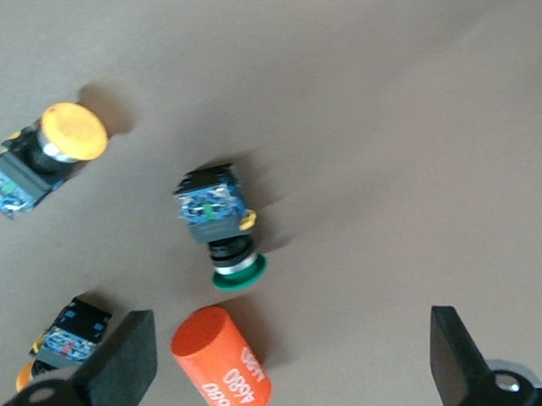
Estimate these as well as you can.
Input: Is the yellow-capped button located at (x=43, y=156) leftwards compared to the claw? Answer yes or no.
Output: yes
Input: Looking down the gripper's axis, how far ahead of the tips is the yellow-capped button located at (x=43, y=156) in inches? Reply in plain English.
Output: Approx. 4.4 in.
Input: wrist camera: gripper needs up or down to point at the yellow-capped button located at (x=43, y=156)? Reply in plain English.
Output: In the picture, up.
